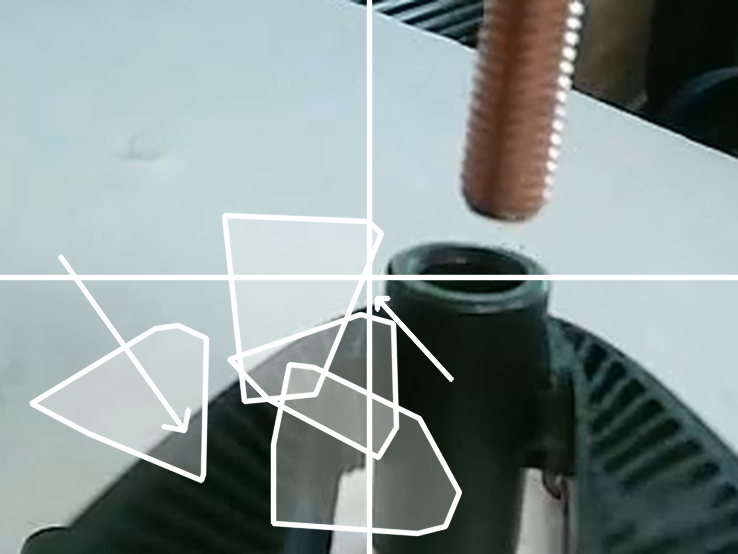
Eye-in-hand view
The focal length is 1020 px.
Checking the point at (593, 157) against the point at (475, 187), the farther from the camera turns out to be the point at (593, 157).
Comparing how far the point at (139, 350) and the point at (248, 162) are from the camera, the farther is the point at (248, 162).
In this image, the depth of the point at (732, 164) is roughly 18.7 inches.
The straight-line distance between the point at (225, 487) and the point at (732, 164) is 16.7 inches.
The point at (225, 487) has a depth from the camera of 3.9 inches.
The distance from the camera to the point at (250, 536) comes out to 3.7 inches.
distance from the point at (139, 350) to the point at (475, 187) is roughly 9.2 inches
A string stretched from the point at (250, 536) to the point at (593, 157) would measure 15.5 inches.
